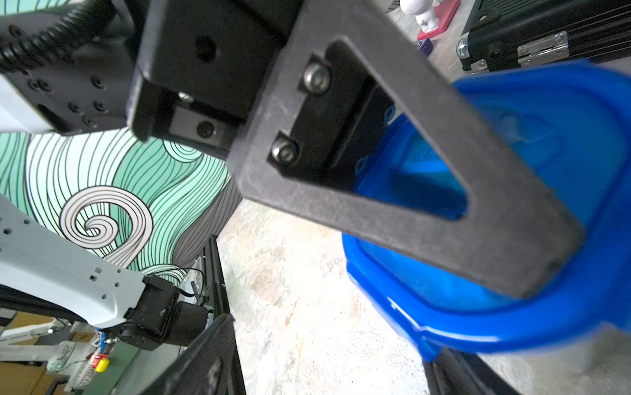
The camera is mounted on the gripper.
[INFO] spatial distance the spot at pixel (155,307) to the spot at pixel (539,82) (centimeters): 47.4
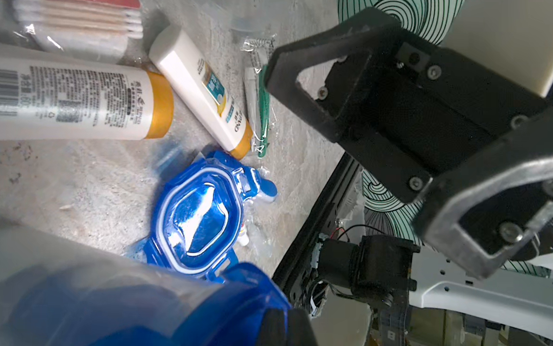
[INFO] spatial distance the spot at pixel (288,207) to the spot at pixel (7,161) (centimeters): 31.9
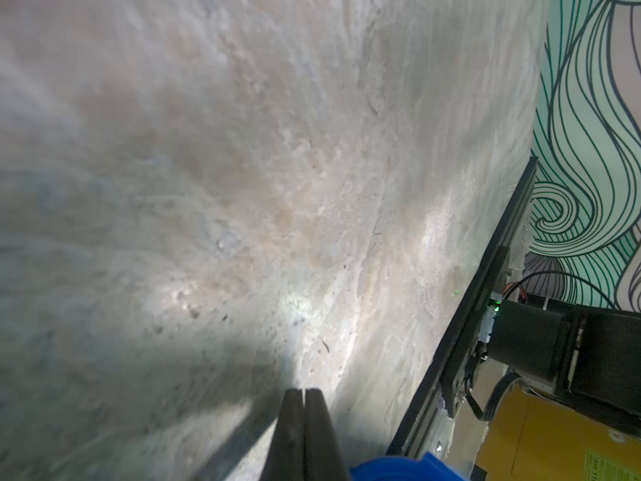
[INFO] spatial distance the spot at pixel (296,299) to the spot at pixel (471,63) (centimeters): 18.2
